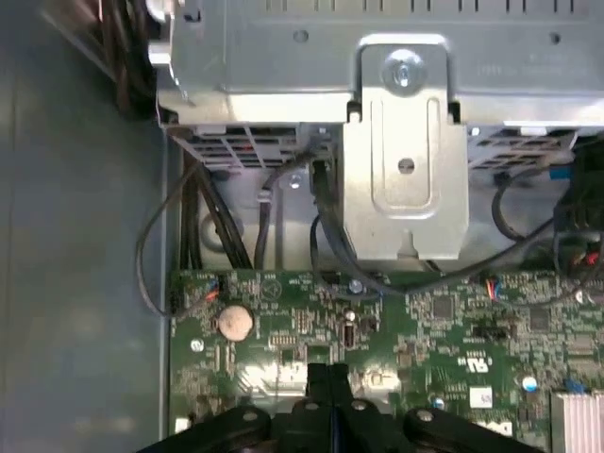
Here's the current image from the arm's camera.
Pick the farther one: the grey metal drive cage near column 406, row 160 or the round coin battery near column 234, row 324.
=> the round coin battery
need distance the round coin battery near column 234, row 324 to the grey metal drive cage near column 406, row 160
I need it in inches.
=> around 5.3 in
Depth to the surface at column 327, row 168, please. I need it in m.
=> around 0.163 m
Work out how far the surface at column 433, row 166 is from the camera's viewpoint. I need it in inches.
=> around 5.7 in
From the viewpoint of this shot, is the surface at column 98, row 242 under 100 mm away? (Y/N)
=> N
